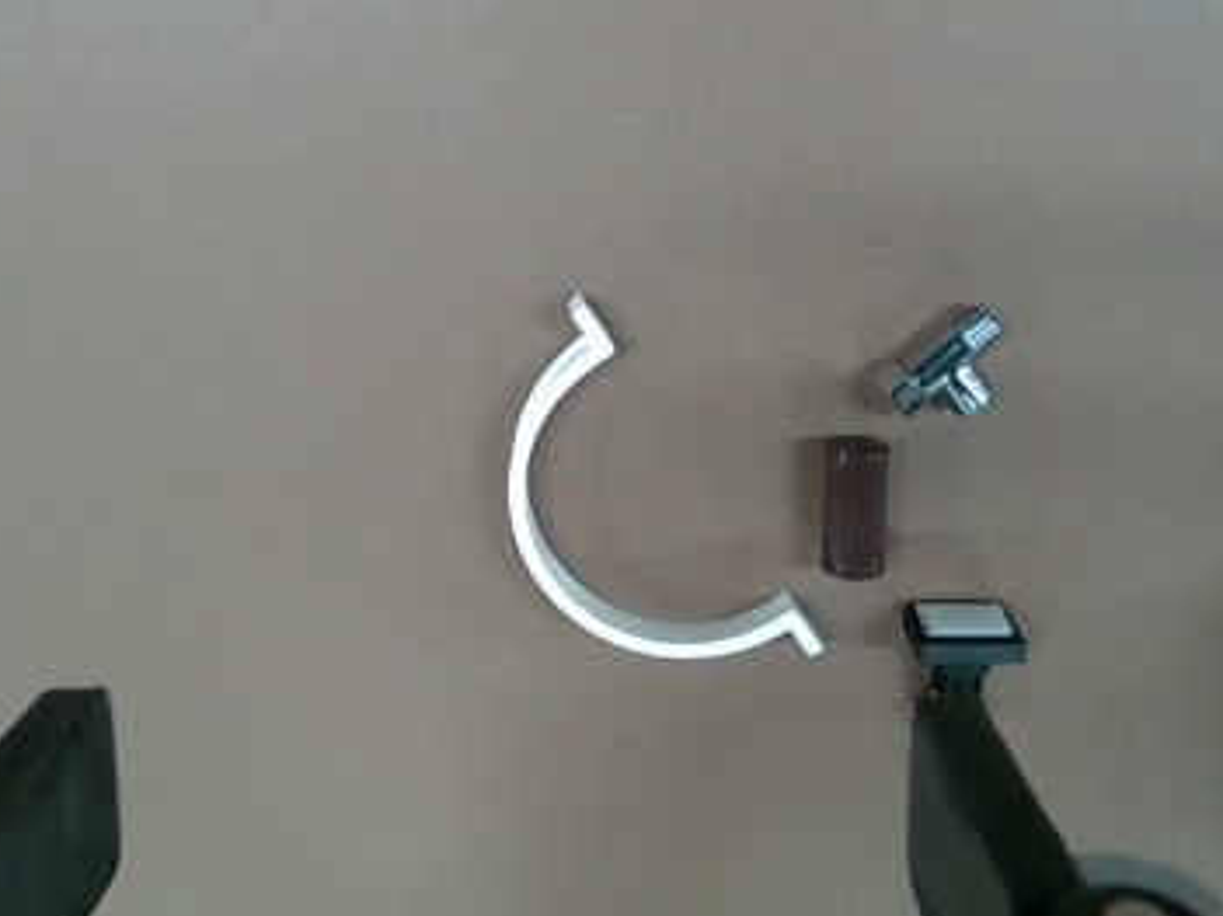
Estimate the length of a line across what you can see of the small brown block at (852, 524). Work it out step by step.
Real size ≈ 6.6 cm
Endpoints: (851, 580), (856, 437)
Size in pixels = √((856 - 851)² + (580 - 437)²) = 143 px
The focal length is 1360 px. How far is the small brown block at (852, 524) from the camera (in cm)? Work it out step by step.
Depth = focal length × real size / size in pixels = 1360 × 6.6 / 143 = 62.8 cm
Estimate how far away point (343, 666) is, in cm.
64.7
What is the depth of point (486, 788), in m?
0.657
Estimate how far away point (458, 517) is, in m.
0.635
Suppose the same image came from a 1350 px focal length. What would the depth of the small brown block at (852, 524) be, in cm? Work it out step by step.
Depth = focal length × real size / size in pixels = 1350 × 6.6 / 143 = 62.3 cm
